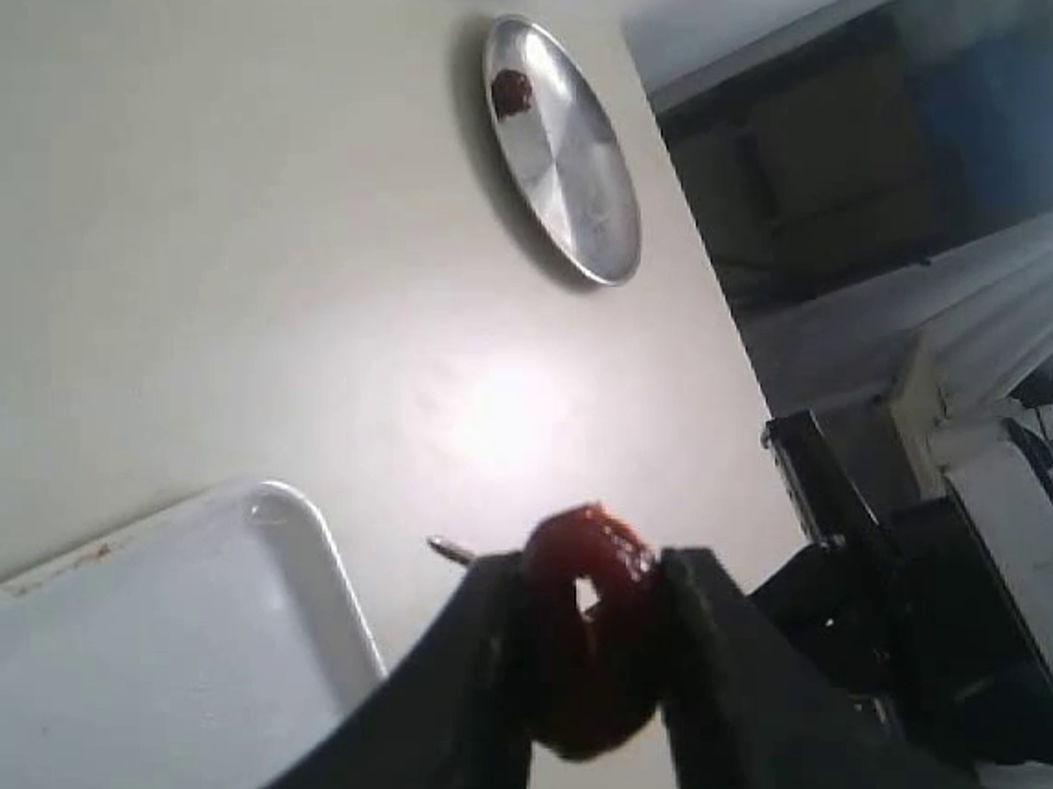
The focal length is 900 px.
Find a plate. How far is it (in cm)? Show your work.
Position in the image: (555, 131)
Opposite edges: (505, 17), (619, 285)
Apparent size = sqrt((619 - 505)^2 + (285 - 17)^2) = 291 px
Real size ≈ 19.7 cm
Depth = focal length * real size / apparent size = 900 * 19.7 / 291 = 60.9 cm
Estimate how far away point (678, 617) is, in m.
0.102
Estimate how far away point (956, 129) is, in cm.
239.4
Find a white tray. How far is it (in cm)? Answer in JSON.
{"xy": [186, 651], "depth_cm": 29.2}
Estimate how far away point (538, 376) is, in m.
0.539
